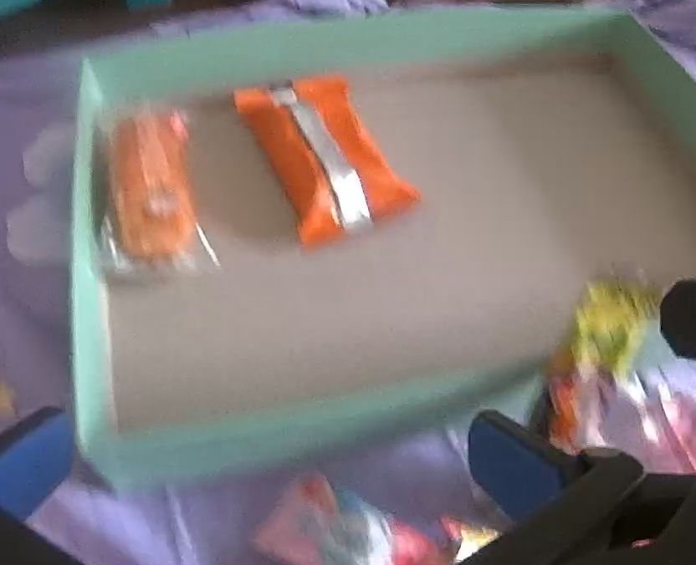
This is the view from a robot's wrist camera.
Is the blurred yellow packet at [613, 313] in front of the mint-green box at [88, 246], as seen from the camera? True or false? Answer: true
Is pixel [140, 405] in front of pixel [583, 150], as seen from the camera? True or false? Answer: true
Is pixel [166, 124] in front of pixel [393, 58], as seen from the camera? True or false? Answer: true
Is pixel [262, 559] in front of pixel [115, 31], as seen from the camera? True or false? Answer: true
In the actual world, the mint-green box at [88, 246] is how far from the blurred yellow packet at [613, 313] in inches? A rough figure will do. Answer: 9 inches
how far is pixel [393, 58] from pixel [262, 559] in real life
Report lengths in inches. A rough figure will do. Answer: 12 inches
